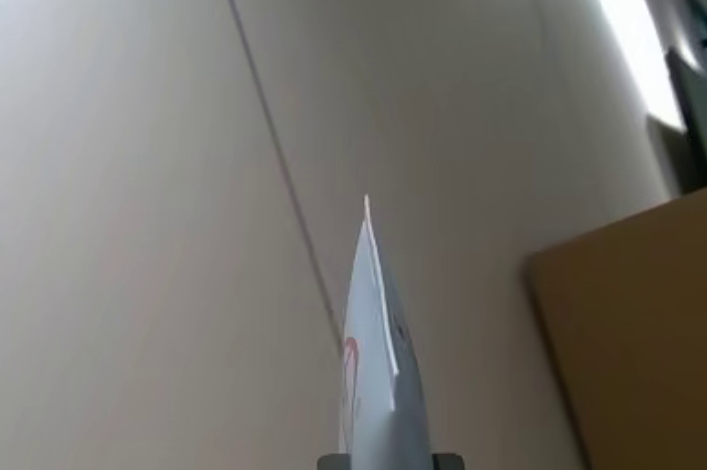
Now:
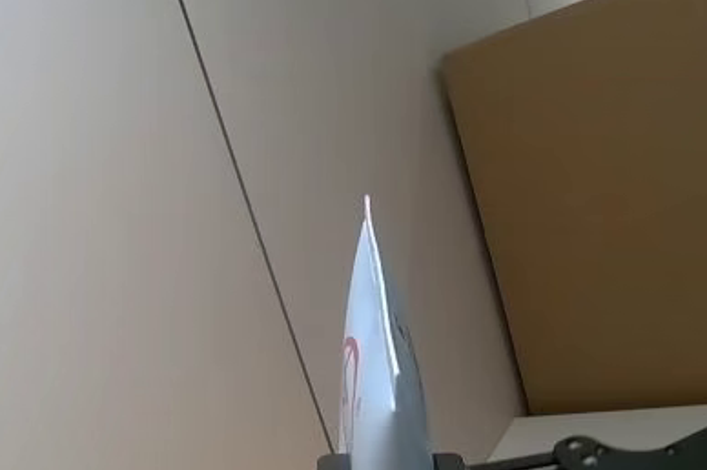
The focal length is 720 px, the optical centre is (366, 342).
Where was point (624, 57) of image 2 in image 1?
[699, 255]
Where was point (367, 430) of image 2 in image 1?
moved
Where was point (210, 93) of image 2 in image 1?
[324, 291]
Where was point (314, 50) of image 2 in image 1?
[413, 253]
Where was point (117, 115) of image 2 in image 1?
[248, 309]
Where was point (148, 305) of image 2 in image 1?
out of view
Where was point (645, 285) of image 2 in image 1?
out of view
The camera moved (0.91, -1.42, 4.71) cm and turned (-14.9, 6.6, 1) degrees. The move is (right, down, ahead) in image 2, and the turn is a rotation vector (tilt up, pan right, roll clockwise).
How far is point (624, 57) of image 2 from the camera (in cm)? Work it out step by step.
In image 1: (699, 255)
Lens distortion: small
Corrected for the turn = (699, 255) rotated by (14.9, -6.6, -1) degrees = (618, 58)
Disparity in x = 618 - 624 = -6 px, too small to triangulate
Depth by eye ≈ 83.8 cm
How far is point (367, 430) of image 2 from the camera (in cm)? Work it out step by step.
In image 1: it moved, so can't triangulate
Depth by eye ≈ 15.3 cm
